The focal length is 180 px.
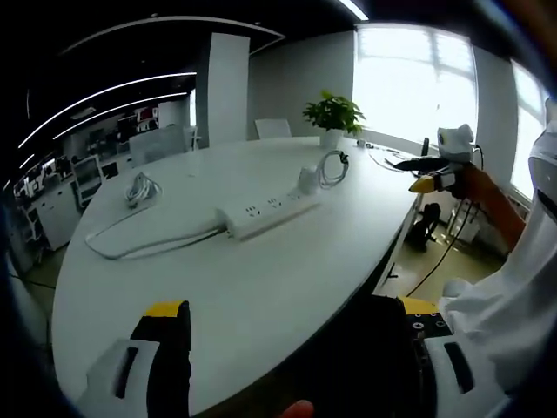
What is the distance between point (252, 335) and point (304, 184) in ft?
0.92

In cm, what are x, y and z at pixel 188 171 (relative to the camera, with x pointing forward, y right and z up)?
(59.8, -36.3, 16.4)

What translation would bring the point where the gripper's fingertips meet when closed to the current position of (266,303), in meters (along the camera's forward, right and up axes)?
(0.057, -0.019, -0.043)

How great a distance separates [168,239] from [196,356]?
8.19 inches

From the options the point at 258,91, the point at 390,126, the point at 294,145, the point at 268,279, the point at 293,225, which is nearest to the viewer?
the point at 268,279

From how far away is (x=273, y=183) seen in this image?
0.48 m

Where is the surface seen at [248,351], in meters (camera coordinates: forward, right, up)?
(0.132, -0.035, -0.122)

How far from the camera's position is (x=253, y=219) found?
0.29m

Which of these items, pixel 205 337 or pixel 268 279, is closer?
pixel 205 337

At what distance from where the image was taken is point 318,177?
34.5cm

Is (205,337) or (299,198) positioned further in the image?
(299,198)

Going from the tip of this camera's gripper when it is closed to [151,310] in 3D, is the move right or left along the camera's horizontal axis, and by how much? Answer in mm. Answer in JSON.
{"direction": "left", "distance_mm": 76}

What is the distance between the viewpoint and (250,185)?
1.543 ft

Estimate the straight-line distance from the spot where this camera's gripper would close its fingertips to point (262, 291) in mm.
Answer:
82

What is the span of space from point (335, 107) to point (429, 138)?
166.3 centimetres

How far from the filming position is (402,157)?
111.8 centimetres

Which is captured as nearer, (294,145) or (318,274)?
(318,274)

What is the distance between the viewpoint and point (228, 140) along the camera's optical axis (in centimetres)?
237.6

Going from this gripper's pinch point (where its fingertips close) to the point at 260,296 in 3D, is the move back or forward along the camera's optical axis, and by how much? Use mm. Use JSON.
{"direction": "forward", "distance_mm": 64}

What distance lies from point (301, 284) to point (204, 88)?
8.761 feet

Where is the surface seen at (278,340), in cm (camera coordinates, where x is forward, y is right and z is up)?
(14.4, -0.7, -11.5)

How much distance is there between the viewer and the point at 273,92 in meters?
2.75

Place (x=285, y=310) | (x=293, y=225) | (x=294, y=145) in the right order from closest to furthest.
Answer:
(x=285, y=310) → (x=293, y=225) → (x=294, y=145)

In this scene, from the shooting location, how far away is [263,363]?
0.12 meters

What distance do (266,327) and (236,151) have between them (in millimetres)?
899

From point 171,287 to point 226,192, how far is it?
0.29m

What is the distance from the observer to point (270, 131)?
4.917 ft
